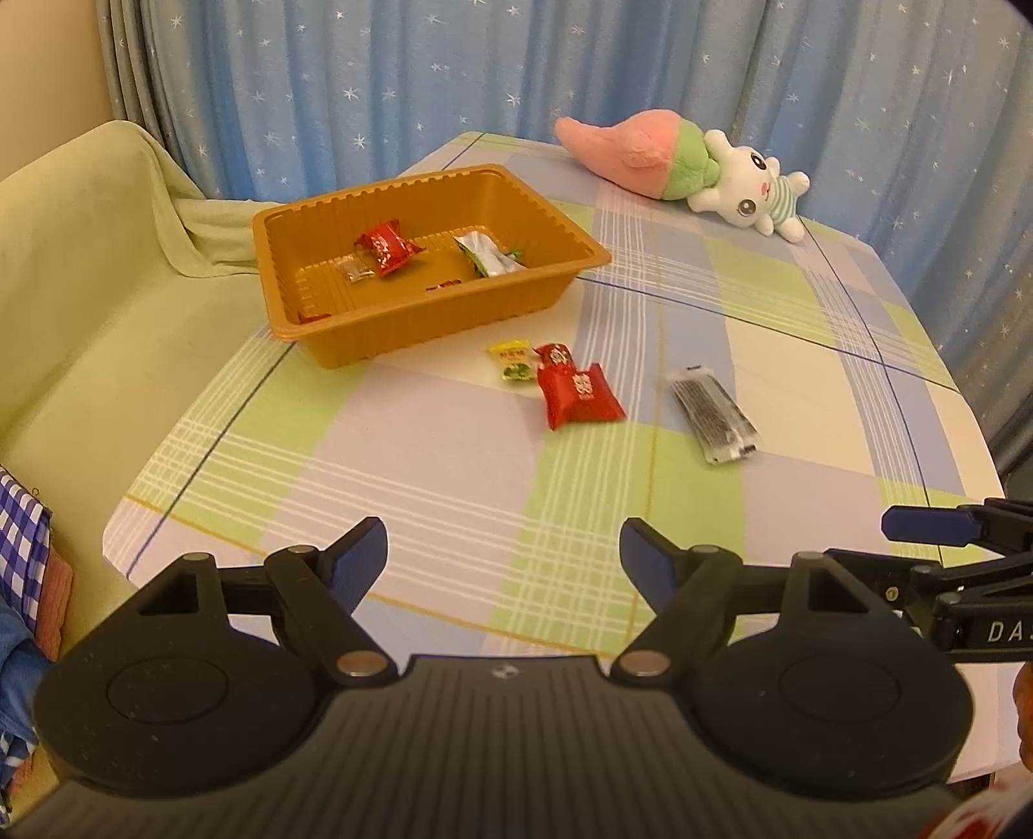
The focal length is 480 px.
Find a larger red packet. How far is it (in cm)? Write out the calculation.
Position in the image: (578, 395)
Opposite edges: (577, 369), (585, 421)
Apparent size = sqrt((585 - 577)**2 + (421 - 369)**2) = 53 px
Real size ~ 3.7 cm
Distance from the camera = focal length * real size / apparent size = 480 * 3.7 / 53 = 33.5 cm
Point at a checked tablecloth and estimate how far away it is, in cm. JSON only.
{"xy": [452, 491], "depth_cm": 29.9}
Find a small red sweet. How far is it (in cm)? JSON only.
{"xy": [554, 355], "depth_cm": 36.2}
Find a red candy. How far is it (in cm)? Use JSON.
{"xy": [388, 249], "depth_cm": 43.0}
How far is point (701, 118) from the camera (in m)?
0.658
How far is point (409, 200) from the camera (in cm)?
45.9
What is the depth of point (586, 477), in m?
0.314
